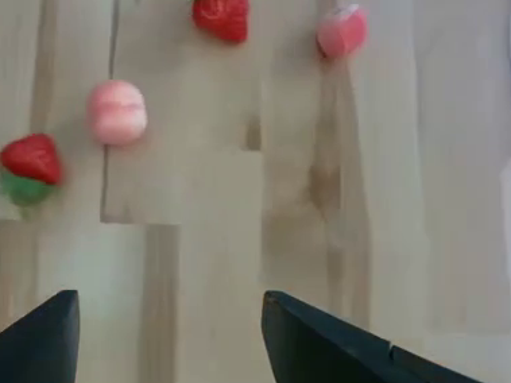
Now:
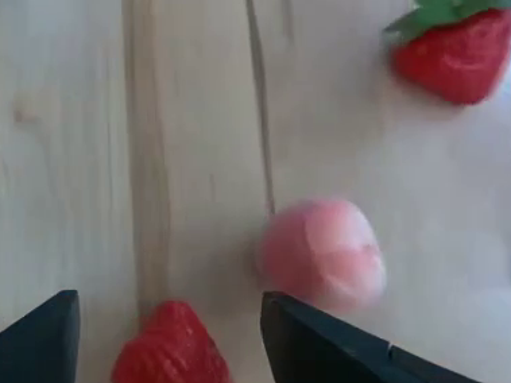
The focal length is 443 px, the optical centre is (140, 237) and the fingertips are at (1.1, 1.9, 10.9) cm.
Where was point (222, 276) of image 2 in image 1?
[74, 130]
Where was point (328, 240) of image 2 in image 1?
[107, 98]
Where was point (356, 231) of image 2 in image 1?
[128, 96]
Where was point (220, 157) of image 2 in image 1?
[84, 67]
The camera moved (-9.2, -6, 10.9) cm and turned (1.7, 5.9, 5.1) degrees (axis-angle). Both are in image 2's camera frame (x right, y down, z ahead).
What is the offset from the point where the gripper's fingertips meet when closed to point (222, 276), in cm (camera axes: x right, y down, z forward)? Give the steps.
In image 1: (74, 130)
Lens distortion: small
Without the rotation = (74, 130) rotated by (-1.7, -5.9, -5.1) degrees = (18, 150)
Disparity in x = 18 - 222 = -204 px
Pixels from centre = 18 - 140 = -122 px
Depth = (focal length * move right - pixels from centre * move ahead) / disparity = (443 * (-9.2) - (-122) * 10.9) / (-204) = (-4075.6 - (-1329.8)) / (-204) = -2745.8 / (-204) = 13.5 cm
Right of the camera = (x - centre x) * depth / focal length = (222 - 140) * 13.5 / 443 = 2.5 cm
Down from the camera = (y - centre y) * depth / focal length = (276 - 237) * 13.5 / 443 = 1.2 cm
Offset = (right, down, depth) - fingertips = (2.5, 1.2, 13.5) - (1.1, 1.9, 10.9) = (1.4, -0.7, 2.6) cm
Would the fingertips close on that exact spot? no
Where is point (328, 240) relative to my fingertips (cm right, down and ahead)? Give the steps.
In image 1: (107, 98)
Lens distortion: small
Without the rotation = (107, 98) rotated by (-1.7, -5.9, -5.1) degrees = (49, 116)
Disparity in x = 49 - 328 = -279 px
Pixels from centre = 49 - 140 = -91 px
Depth = (focal length * move right - pixels from centre * move ahead) / disparity = (443 * (-9.2) - (-91) * 10.9) / (-279) = (-4075.6 - (-991.9)) / (-279) = -3083.7 / (-279) = 11.1 cm
Right of the camera = (x - centre x) * depth / focal length = (328 - 140) * 11.1 / 443 = 4.7 cm
Down from the camera = (y - centre y) * depth / focal length = (240 - 237) * 11.1 / 443 = 0.1 cm
Offset = (right, down, depth) - fingertips = (4.7, 0.1, 11.1) - (1.1, 1.9, 10.9) = (3.6, -1.8, 0.2) cm
Would the fingertips close on that exact spot? maybe
